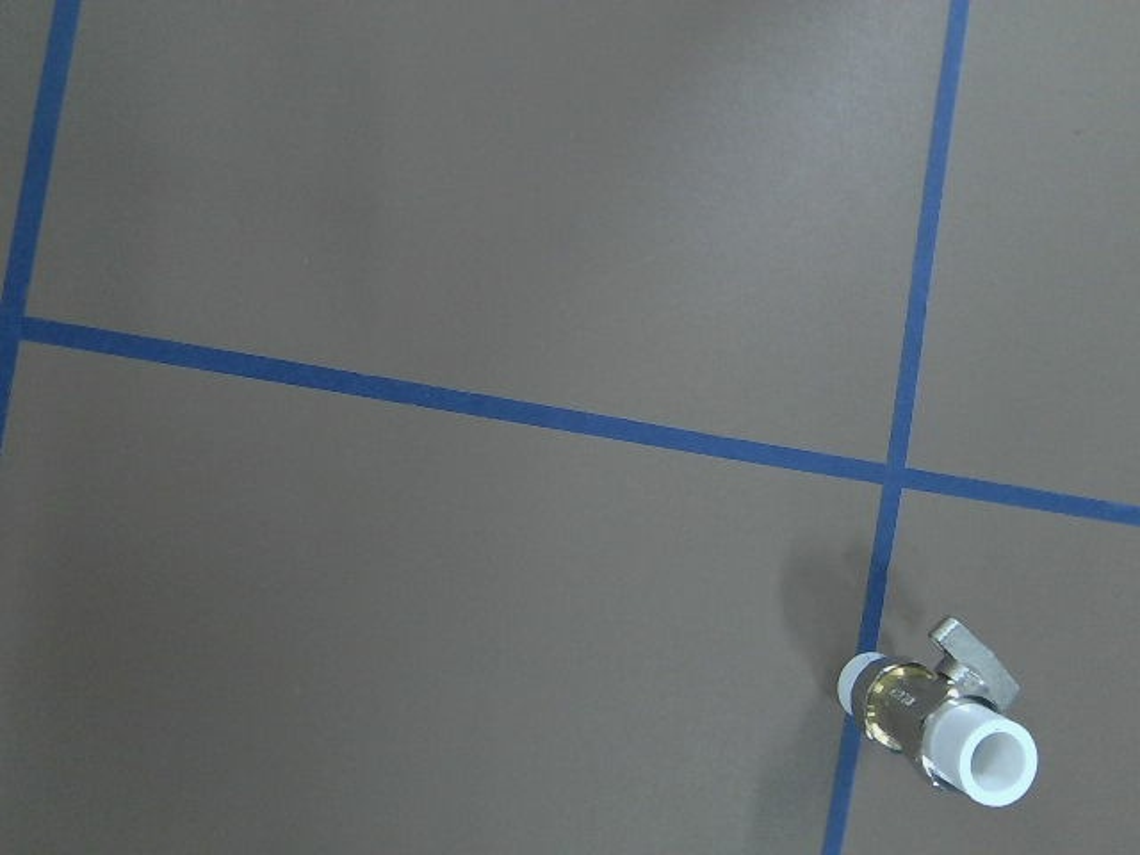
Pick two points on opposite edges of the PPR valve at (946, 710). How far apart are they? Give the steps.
True size ≈ 7.4 cm
Edges: (894, 658), (1026, 790)
Size in the image = √((1026 − 894)² + (790 − 658)²) = 187 px
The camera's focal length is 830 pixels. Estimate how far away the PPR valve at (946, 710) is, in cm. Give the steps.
Depth = focal length × true size / size in the image = 830 × 7.4 / 187 = 32.8 cm
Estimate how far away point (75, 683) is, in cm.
35.1
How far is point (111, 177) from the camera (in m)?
0.350
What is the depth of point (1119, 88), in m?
0.417
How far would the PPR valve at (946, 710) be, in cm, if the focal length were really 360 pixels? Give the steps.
Depth = focal length × true size / size in the image = 360 × 7.4 / 187 = 14.2 cm
